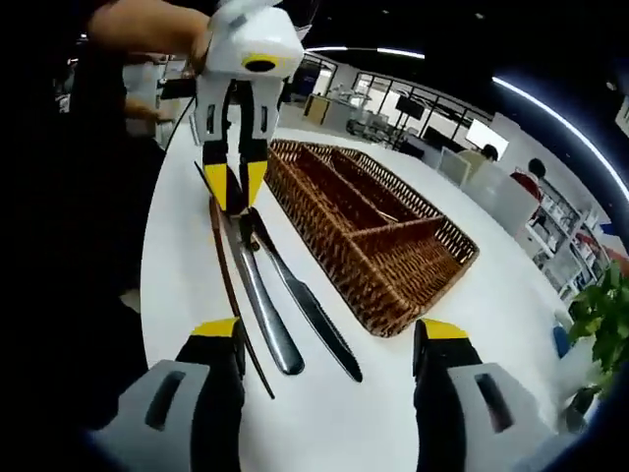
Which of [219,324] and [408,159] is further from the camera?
[408,159]

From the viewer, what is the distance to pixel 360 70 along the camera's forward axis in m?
4.499

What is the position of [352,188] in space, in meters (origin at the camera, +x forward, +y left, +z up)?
(0.287, -0.037, 0.059)

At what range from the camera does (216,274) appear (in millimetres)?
169

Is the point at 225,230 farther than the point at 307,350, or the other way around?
the point at 225,230

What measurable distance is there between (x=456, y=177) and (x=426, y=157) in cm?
199.0

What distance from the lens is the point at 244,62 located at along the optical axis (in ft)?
0.330

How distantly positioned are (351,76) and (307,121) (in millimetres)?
2021

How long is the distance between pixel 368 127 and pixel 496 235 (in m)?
4.744

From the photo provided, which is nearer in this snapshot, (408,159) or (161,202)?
(161,202)

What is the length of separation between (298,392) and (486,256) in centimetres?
52.2

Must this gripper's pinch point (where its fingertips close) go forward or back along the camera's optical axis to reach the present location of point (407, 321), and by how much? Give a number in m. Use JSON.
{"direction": "forward", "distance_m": 0.027}

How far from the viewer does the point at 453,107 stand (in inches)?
139.91

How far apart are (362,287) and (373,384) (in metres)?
0.089

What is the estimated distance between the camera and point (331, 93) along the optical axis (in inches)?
183.36

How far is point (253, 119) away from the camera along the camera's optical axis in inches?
6.49

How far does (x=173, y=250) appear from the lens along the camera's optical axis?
16.8 centimetres

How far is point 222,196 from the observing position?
17.7 cm

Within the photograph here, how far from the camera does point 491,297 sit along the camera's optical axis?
28.1 cm

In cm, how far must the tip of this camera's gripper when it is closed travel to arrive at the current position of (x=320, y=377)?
5.9

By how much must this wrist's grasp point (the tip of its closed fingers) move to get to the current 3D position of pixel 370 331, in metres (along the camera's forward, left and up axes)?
(0.046, -0.029, -0.039)

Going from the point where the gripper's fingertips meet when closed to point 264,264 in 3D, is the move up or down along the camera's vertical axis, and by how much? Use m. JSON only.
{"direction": "up", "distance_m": 0.022}

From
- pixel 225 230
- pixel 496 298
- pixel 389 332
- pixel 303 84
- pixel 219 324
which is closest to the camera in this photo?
pixel 219 324

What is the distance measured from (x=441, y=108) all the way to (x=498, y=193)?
14.331ft

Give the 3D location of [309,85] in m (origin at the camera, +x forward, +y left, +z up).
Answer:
(4.676, 0.465, 3.991)

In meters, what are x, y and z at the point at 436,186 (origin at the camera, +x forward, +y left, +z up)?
(0.728, -0.439, 0.175)

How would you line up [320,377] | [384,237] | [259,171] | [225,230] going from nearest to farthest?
[320,377]
[259,171]
[225,230]
[384,237]
